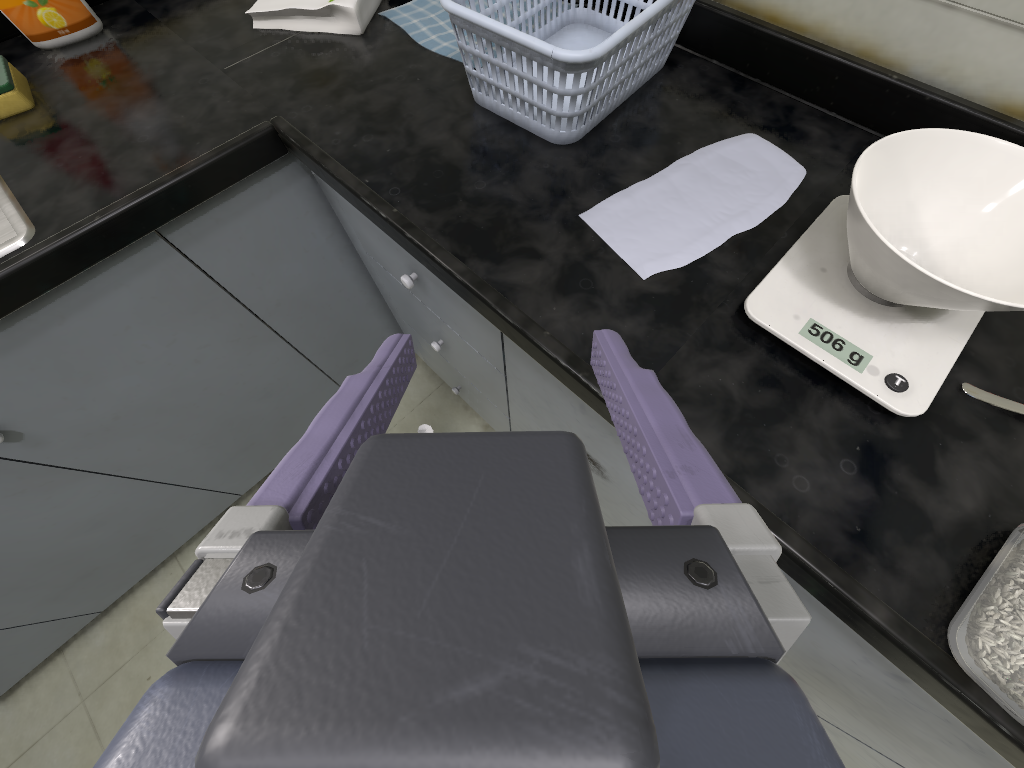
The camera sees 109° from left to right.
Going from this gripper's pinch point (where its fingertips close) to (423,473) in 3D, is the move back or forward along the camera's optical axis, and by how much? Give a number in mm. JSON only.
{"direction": "back", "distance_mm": 124}

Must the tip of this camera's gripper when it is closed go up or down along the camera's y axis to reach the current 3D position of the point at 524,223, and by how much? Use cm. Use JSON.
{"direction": "up", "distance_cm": 17.1}

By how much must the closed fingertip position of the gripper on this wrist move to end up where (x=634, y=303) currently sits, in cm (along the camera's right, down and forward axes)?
(13.2, -6.7, 21.2)

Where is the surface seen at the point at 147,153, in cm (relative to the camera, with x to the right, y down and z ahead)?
(-48.8, -30.9, 48.9)

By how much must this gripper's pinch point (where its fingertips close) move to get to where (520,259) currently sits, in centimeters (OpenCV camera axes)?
(1.4, -12.2, 23.8)

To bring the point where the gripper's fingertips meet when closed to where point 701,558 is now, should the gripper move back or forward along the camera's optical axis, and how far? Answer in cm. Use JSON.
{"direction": "back", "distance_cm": 11.1}

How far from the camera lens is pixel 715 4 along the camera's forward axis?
0.505m

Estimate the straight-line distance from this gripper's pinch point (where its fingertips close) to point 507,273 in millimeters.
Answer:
253

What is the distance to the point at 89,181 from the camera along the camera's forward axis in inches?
18.52

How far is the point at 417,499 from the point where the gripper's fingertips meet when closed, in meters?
0.130

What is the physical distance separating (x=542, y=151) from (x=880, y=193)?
14.00 inches

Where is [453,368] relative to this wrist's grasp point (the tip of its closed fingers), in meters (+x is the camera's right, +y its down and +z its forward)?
(-0.136, -0.021, 0.708)

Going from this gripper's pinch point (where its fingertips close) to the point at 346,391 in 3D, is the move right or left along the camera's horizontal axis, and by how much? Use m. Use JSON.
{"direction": "left", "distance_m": 0.051}

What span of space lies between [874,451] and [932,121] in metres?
0.429

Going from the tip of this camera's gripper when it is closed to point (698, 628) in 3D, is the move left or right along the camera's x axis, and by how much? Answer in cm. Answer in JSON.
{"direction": "right", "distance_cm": 2.9}

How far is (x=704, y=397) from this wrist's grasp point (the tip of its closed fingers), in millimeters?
251

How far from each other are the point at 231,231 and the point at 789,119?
820 millimetres

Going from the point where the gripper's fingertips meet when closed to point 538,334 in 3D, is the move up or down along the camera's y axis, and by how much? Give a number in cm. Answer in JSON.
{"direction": "up", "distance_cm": 3.3}

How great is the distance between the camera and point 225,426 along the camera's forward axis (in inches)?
31.95

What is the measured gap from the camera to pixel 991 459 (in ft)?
1.020
